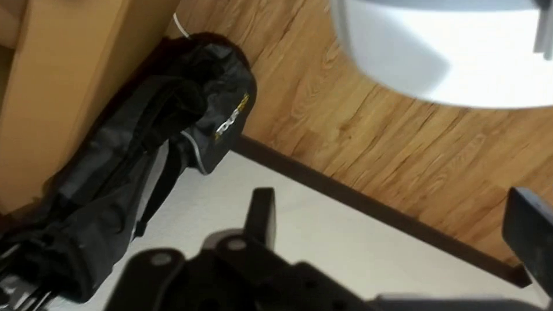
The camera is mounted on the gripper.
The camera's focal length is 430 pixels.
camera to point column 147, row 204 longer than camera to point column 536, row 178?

nope

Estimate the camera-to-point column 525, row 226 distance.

13.8cm

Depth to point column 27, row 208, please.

76.6cm

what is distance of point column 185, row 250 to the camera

110.5cm

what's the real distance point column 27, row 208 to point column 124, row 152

18.5cm

